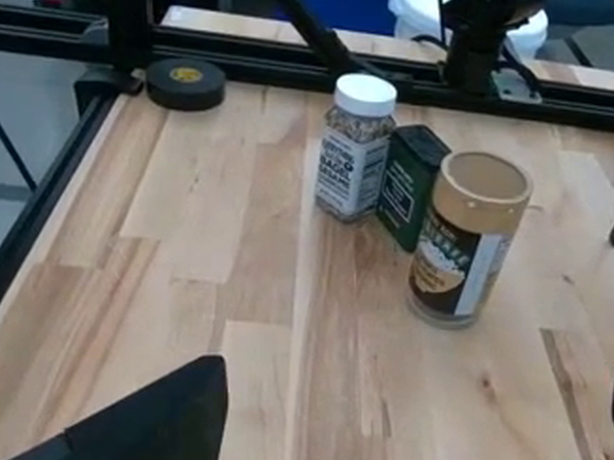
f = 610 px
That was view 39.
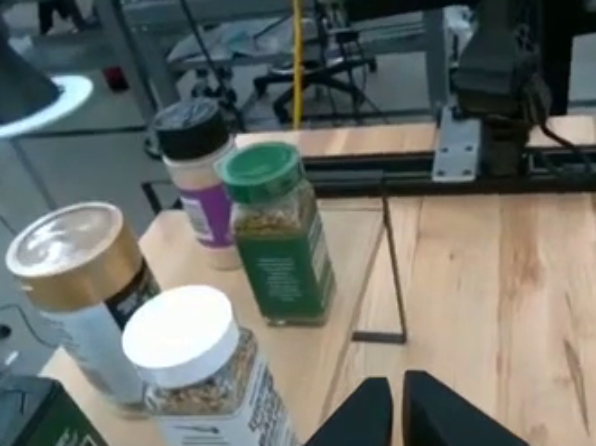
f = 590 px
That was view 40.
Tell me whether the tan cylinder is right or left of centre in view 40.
left
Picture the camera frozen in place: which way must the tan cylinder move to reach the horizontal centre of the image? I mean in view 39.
left
